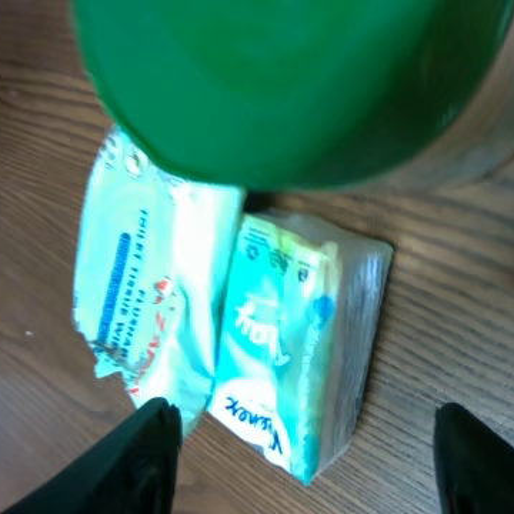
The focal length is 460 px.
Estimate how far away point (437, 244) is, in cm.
13.4
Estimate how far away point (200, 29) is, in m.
0.061
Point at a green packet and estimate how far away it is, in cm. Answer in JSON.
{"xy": [307, 269], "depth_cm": 12.6}
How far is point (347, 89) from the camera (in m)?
0.052
